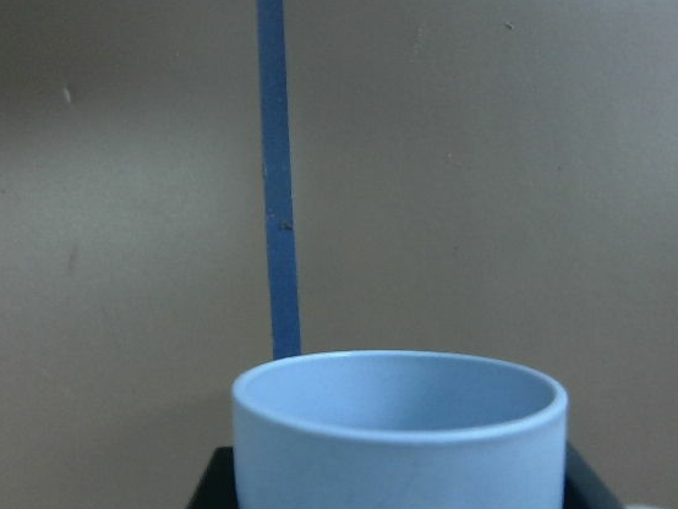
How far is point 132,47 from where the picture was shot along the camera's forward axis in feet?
0.70

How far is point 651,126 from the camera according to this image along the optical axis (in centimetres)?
22.2

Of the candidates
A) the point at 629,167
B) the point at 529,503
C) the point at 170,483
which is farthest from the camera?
the point at 629,167

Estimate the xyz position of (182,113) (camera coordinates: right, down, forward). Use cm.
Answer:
(-5.8, -5.3, 21.3)

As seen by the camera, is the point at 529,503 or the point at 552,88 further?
the point at 552,88

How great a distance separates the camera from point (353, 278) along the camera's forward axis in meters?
0.21

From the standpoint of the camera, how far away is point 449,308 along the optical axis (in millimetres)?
211

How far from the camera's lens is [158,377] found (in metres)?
0.20

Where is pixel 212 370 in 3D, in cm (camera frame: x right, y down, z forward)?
(-4.5, 4.2, 20.4)

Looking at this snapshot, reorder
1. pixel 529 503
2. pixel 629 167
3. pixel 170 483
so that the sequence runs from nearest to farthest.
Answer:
pixel 529 503, pixel 170 483, pixel 629 167

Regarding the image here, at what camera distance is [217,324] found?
0.675 feet

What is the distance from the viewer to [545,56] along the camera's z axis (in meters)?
0.22

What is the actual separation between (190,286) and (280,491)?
0.329 ft

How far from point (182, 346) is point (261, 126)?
8.6cm

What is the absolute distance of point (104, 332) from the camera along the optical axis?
0.667ft

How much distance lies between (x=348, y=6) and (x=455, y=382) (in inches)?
5.80

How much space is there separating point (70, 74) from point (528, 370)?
205mm

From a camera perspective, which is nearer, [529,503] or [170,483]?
[529,503]

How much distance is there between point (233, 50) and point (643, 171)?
0.540ft

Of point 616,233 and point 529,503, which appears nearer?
point 529,503

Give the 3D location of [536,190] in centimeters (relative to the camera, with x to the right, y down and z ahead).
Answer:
(7.6, -2.5, 21.7)

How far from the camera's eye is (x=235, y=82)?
215 mm

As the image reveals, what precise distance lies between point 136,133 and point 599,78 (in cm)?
17.9
